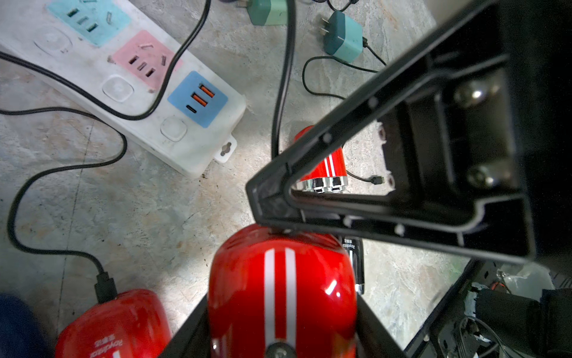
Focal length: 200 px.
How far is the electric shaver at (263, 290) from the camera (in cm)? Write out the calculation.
True size ≈ 5.0 cm
Edges: (208, 290), (355, 290)
Size in the image = 355 - 208 = 147 px
Depth = focal length · true size / size in the image = 200 · 5.0 / 147 = 6.8 cm
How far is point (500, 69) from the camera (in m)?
0.046
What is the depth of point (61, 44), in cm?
13.0
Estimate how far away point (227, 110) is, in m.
0.168
